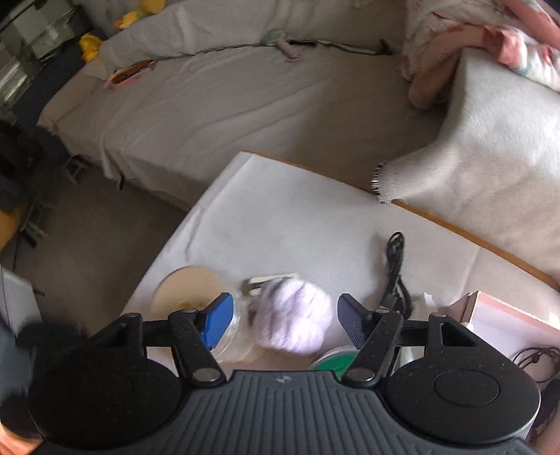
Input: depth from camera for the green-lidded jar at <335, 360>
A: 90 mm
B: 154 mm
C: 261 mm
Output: B
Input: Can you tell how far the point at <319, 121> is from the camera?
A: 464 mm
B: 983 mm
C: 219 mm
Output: A
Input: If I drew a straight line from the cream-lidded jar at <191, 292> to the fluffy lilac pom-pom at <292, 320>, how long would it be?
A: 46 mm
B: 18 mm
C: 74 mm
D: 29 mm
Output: C
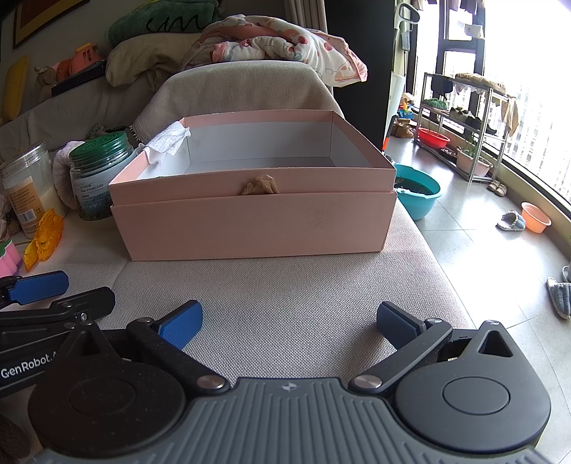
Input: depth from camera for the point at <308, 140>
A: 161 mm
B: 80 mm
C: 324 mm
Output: C
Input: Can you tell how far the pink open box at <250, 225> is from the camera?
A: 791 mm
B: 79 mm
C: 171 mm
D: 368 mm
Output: C
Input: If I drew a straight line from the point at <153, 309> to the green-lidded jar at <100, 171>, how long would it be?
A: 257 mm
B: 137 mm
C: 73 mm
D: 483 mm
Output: B
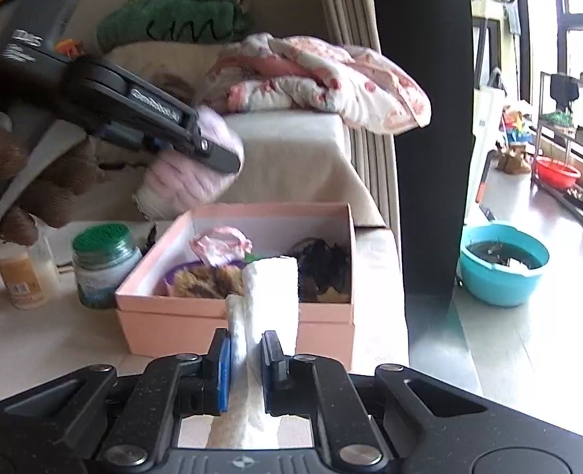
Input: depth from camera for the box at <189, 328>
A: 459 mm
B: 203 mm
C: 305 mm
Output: C
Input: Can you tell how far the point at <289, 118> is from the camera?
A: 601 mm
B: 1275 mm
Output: A
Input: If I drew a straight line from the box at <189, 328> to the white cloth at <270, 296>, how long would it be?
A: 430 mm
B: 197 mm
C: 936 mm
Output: B
